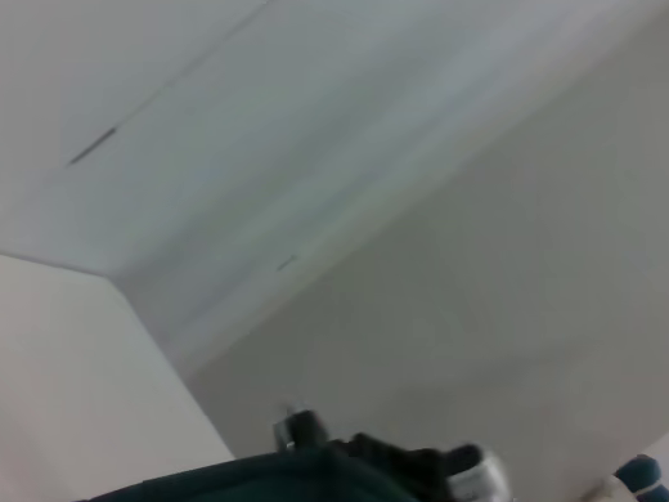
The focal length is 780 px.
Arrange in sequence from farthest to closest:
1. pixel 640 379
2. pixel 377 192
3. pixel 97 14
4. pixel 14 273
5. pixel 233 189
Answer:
1. pixel 640 379
2. pixel 377 192
3. pixel 233 189
4. pixel 14 273
5. pixel 97 14

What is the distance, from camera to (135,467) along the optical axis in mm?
613

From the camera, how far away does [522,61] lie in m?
1.11

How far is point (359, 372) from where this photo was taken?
1.53 meters

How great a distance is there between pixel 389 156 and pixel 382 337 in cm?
53.1

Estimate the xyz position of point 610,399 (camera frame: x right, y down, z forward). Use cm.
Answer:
(51.6, 27.8, 151.4)

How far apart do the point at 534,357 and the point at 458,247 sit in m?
0.25

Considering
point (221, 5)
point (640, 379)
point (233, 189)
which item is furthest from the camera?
point (640, 379)

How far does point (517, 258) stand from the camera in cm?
153.5

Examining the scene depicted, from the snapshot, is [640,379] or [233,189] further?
[640,379]

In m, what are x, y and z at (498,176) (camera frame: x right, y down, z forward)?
(0.318, -0.145, 1.542)

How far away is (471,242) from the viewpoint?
153.9 cm

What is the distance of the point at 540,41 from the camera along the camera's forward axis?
108.5cm

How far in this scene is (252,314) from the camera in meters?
1.44

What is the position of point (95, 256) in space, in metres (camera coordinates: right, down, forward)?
(-0.230, 0.006, 0.750)

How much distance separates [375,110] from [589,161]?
2.557 ft

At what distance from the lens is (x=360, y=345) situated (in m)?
1.53

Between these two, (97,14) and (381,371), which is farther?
(381,371)

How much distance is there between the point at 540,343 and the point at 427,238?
0.952ft

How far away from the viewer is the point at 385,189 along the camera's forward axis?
49.76 inches

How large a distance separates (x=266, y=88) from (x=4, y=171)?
232 millimetres

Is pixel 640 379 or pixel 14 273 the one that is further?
pixel 640 379

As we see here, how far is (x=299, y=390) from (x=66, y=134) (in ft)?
3.50
